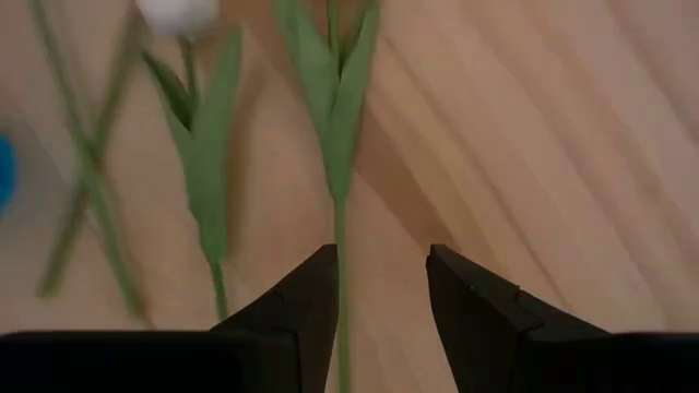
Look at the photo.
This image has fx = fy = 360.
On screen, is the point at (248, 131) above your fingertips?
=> yes
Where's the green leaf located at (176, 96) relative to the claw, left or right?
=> left
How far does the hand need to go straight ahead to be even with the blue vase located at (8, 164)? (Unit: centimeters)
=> 4.7 cm
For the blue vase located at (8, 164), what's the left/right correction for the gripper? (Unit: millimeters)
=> left: 156 mm
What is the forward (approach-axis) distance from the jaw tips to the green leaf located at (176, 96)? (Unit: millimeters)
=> 70 mm
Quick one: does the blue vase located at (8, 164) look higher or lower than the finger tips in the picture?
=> higher
